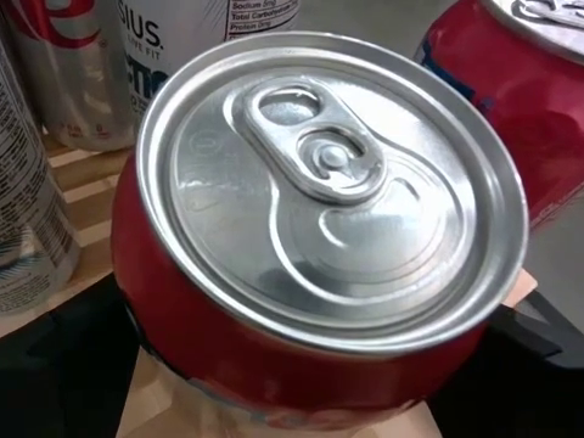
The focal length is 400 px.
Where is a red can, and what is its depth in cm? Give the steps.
Location: (327, 208)
Endpoints: (138, 140), (486, 317)
Size in the image = √((486 - 138)² + (317 - 140)²) = 390 px
Physical size ≈ 6.1 cm
Depth = focal length × physical size / size in the image = 400 × 6.1 / 390 = 6.3 cm
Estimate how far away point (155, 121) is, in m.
0.068
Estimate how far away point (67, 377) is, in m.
0.063
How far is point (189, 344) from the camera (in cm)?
6.6
